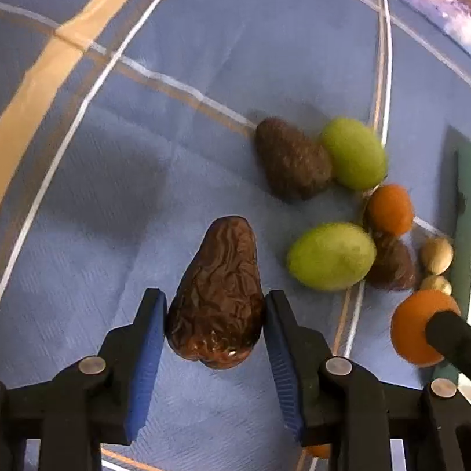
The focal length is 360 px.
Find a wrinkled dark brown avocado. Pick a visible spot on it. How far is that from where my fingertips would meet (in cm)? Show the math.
Where the fingertips would meet: pixel (209, 297), depth ≈ 13.1 cm
Wrinkled dark brown avocado: pixel (216, 298), depth ≈ 11.3 cm
Ahead = object depth - fingertip depth = 11.3 - 13.1 = -1.8 cm
Right of the fingertips ≈ 0.3 cm
Down from the fingertips ≈ -0.4 cm
Total distance = sqrt(ahead^2 + right^2 + down^2) = sqrt((-1.8)^2 + 0.3^2 + (-0.4)^2) = 1.9 cm
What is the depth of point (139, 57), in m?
0.212
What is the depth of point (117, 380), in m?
0.076
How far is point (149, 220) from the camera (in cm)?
18.6
